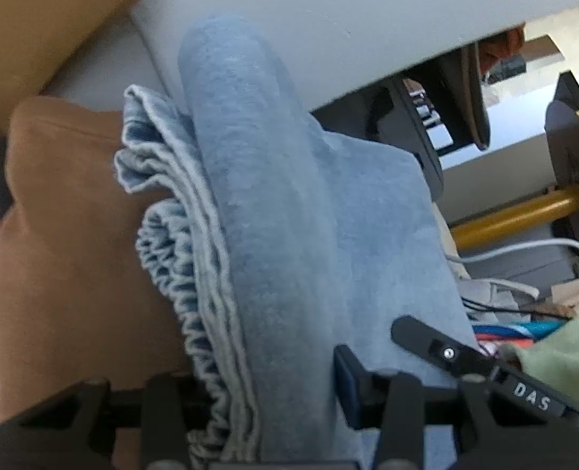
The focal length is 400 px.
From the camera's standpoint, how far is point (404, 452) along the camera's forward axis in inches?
2.53

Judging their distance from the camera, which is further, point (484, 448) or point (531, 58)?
point (531, 58)

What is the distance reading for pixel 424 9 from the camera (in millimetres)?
276

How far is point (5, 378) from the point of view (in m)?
0.147

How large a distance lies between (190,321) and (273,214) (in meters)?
0.043

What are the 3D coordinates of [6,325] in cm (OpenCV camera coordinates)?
(-13.6, 4.1, 15.3)

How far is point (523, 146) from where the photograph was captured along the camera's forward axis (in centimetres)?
139.5

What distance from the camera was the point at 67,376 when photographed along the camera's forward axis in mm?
158

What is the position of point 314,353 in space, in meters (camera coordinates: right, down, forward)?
(0.008, 0.036, 0.118)

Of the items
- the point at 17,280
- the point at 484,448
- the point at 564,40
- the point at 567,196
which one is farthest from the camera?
the point at 564,40

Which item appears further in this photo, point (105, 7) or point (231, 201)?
point (105, 7)

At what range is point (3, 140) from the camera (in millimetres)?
231

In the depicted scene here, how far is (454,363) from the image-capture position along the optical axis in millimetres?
224

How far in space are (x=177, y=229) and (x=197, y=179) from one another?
0.019 m

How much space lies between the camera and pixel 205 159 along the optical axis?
12.1cm

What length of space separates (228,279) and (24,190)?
0.446ft

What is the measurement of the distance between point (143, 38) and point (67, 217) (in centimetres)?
17.4

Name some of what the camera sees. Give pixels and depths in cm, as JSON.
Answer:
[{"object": "gathered waistband", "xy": [185, 290], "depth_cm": 12.5}, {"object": "folded light-blue denim garment", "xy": [286, 233], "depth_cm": 12.0}, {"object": "brown cloth", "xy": [72, 259], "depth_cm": 17.0}]
